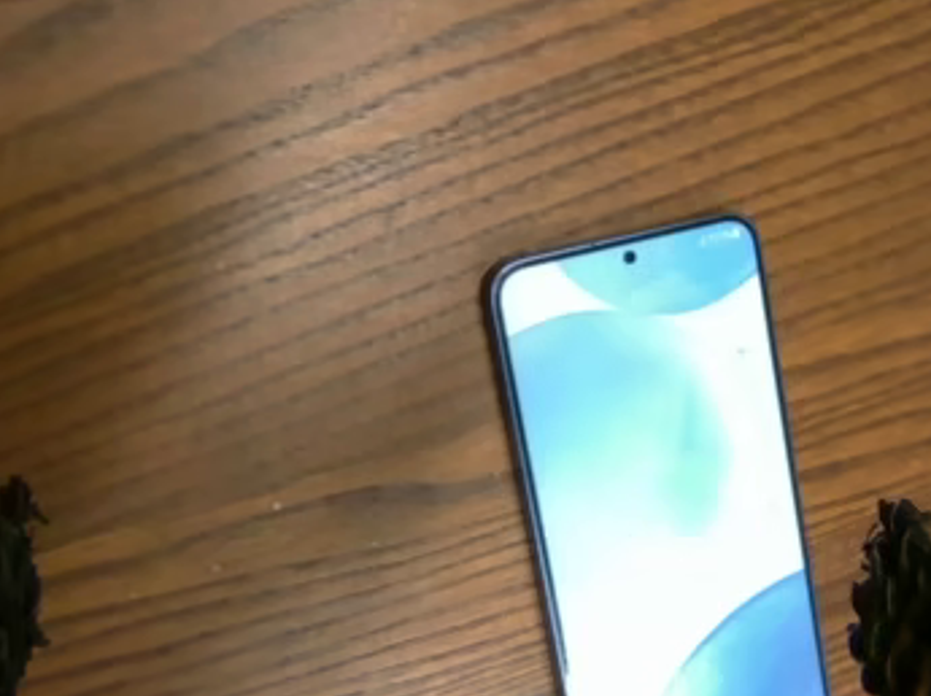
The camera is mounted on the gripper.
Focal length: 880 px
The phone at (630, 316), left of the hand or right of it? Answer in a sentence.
The side of the gripper that the phone is on is the right.
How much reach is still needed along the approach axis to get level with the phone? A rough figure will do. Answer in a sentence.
In the pointing direction, the distance still to close between the jaws and the phone is 12 centimetres.
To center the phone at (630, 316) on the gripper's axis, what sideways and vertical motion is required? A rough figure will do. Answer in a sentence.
In gripper coordinates, pointing the fingers straight at the phone at (630, 316) calls for a shift of 4 centimetres to the right and 4 centimetres down.
